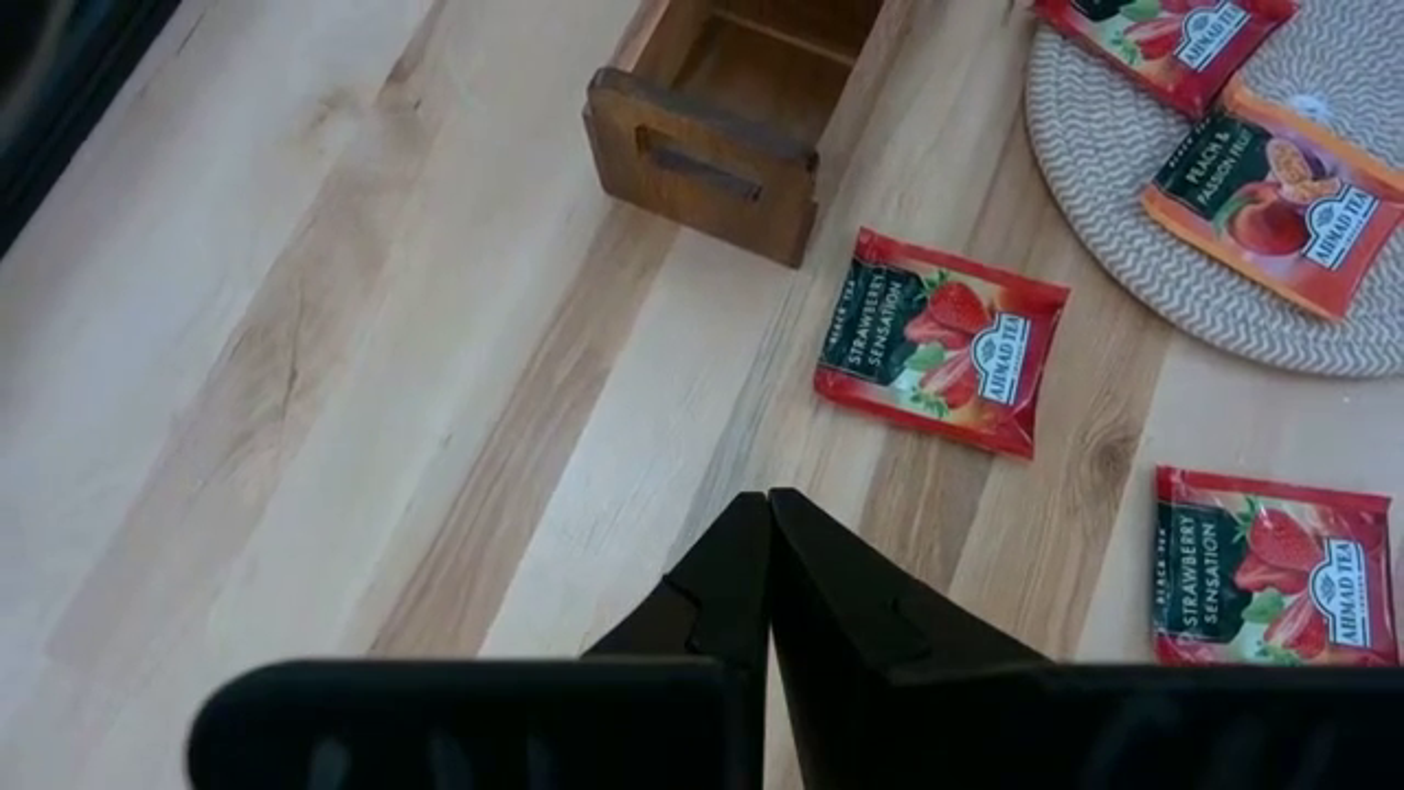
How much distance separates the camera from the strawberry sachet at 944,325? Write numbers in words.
Two hundred forty-three millimetres
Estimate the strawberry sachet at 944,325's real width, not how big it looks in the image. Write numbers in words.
Seventy-two millimetres
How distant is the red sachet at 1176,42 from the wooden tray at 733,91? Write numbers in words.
One hundred sixty-three millimetres
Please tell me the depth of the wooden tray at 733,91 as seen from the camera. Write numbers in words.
Two hundred sixty-six millimetres
